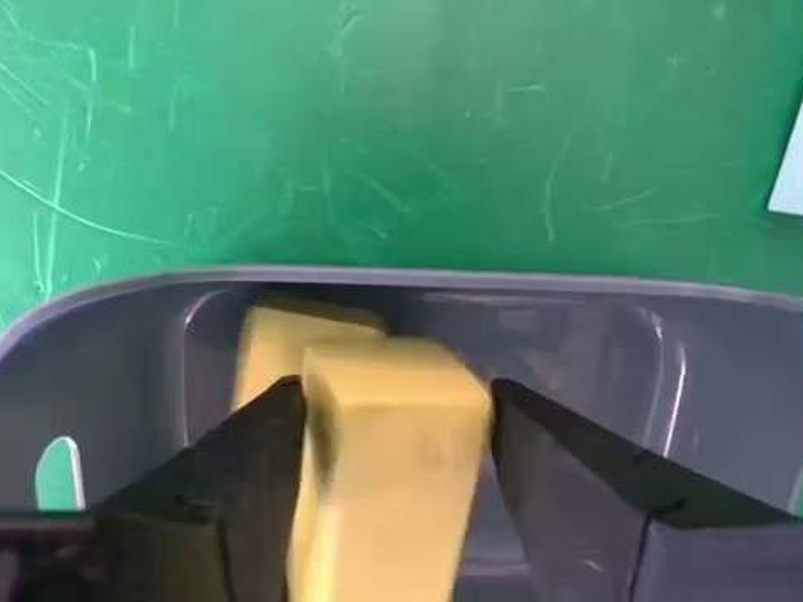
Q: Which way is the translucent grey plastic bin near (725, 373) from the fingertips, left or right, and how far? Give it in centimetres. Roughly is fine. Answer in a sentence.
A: To be in line with the translucent grey plastic bin near (725, 373), the fingertips should slide 9 centimetres to the right.
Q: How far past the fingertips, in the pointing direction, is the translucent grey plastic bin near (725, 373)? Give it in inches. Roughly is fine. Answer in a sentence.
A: The forward offset of the translucent grey plastic bin near (725, 373) from the gripper's fingertips along the gripper's pointing direction is 1 inch.
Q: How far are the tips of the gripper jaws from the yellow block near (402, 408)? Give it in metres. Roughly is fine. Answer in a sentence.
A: From the end effector fingertips to the yellow block near (402, 408) it is 0.02 metres.
